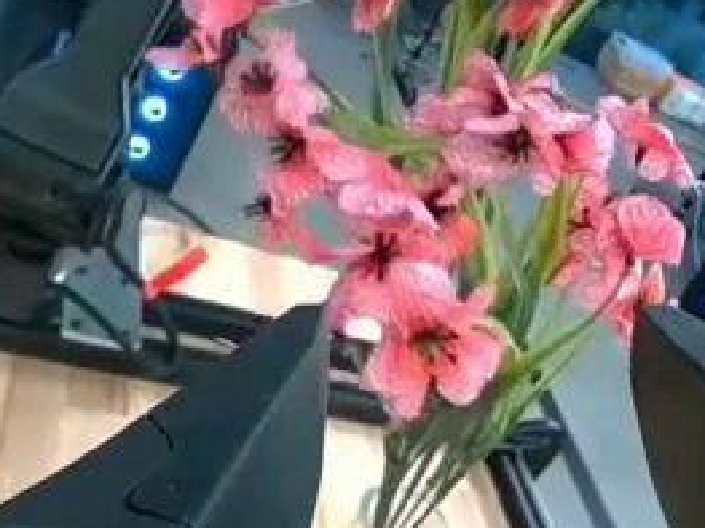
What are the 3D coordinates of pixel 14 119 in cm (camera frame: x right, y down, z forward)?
(-18.0, -7.9, 47.9)

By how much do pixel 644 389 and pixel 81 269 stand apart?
0.51 metres

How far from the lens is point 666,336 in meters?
0.09

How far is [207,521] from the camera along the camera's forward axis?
63 mm

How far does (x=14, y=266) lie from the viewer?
525mm

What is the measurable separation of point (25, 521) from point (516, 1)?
212 mm

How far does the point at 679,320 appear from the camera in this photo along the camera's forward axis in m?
0.10

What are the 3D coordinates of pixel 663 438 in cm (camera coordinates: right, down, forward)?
(3.4, 1.9, 9.5)

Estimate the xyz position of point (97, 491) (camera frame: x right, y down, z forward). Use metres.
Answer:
(-0.018, 0.016, 0.065)

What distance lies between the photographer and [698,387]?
8.5cm

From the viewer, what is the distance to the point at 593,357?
108.30 inches

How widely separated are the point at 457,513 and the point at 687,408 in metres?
0.56

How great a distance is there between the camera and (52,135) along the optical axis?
48.1 cm

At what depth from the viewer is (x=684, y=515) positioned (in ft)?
0.30

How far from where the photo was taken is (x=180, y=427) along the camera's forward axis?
2.94 inches
